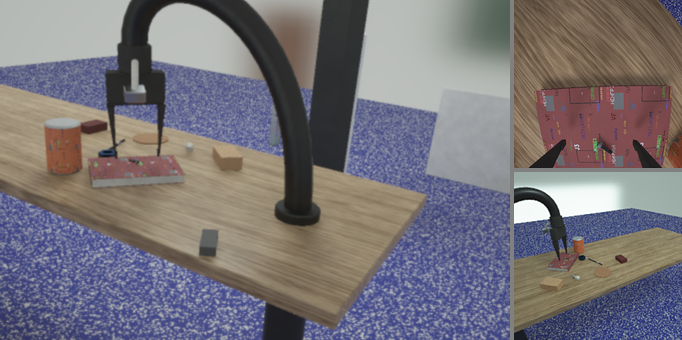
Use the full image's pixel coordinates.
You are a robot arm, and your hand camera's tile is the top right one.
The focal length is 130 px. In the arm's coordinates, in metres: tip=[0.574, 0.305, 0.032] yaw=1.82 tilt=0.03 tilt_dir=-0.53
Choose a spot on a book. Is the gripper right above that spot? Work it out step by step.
Book: pixel (604, 124)
Where the gripper would land: (600, 135)
Error right in the picture ≈ 0.007 m
Error up in the picture ≈ 0.018 m
Picture right, in the arm's axes = (cos(yaw), sin(yaw)) = (cos(1.82), sin(1.82)) = (-0.247, 0.969)
Picture up, in the arm's axes = (-sin(yaw), cos(yaw)) = (-0.969, -0.247)
Move = error right * picture right + error up * picture up = 0.007 * (-0.247, 0.969) + 0.018 * (-0.969, -0.247) = (-0.019, 0.002) m
Target = tip + move = (0.574, 0.305) + (-0.019, 0.002) = (0.555, 0.307) m
Distance to move = sqrt((-0.019)^2 + 0.002^2) = 0.019 m
Lined up (within 0.02 m)? 0.019 < 0.02, so yes
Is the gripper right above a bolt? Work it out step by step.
Bolt: pixel (603, 147)
Where the gripper would land: (600, 135)
Error right in the picture ≈ 0.005 m
Error up in the picture ≈ -0.016 m
Picture right, in the arm's axes = (cos(yaw), sin(yaw)) = (cos(1.82), sin(1.82)) = (-0.247, 0.969)
Picture up, in the arm's axes = (-sin(yaw), cos(yaw)) = (-0.969, -0.247)
Move = error right * picture right + error up * picture up = 0.005 * (-0.247, 0.969) + (-0.016) * (-0.969, -0.247) = (0.014, 0.009) m
Target = tip + move = (0.574, 0.305) + (0.014, 0.009) = (0.588, 0.314) m
Distance to move = sqrt(0.014^2 + 0.009^2) = 0.017 m
Lined up (within 0.02 m)? 0.017 < 0.02, so yes
